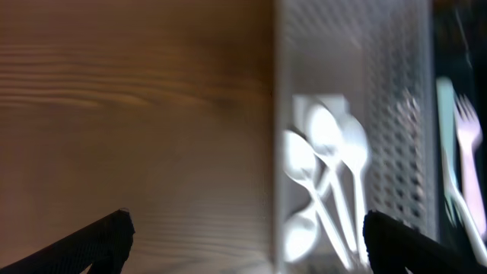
- Where does the white spoon at pixel (323, 129) sit laterally compared with the fingertips?
- 9.3 centimeters to the right.
